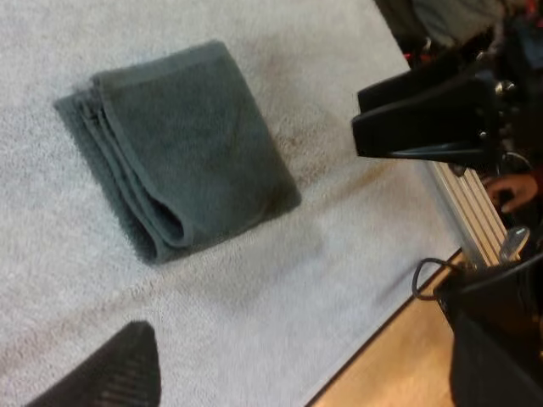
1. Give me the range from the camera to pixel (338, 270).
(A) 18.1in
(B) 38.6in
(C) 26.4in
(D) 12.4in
A
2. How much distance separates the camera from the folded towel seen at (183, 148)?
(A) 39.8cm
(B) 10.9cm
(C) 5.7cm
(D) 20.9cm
A
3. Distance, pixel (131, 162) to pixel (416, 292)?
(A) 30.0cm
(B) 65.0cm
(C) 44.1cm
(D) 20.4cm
A
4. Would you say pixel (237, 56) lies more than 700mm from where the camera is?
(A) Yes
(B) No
B
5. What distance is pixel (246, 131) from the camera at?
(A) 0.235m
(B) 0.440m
B
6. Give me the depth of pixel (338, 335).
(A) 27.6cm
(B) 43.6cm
B
